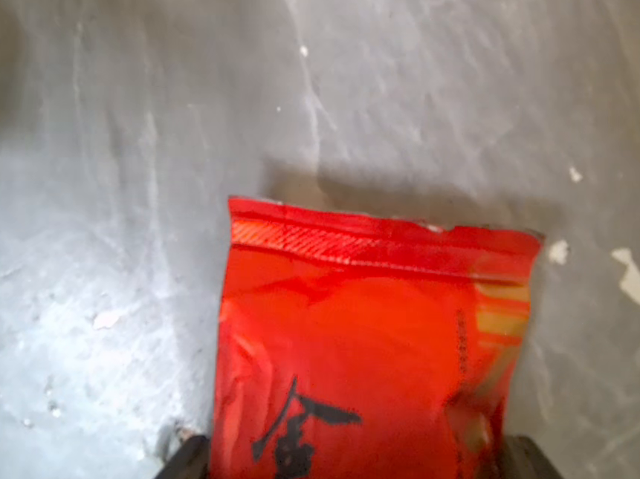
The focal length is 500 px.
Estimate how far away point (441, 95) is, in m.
0.102
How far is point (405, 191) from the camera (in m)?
0.102
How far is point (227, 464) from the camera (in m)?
0.082
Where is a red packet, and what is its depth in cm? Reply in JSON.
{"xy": [371, 313], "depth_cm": 8.7}
